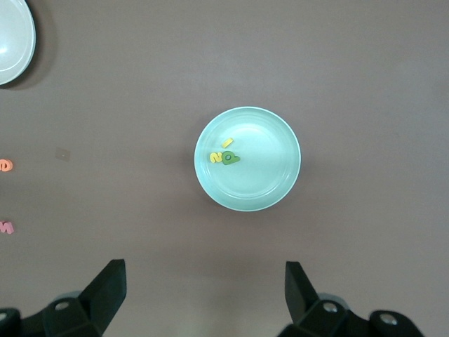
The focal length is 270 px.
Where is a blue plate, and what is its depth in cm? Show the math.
Pixel: (250, 184)
Endpoints: (194, 159), (300, 159)
Apparent span = 300 - 194 = 106 px
True span ≈ 19.9 cm
Distance = focal length × true span / apparent span = 270 × 19.9 / 106 = 50.7 cm
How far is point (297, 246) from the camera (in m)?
0.57
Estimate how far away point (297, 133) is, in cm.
52.1
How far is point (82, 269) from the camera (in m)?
0.59
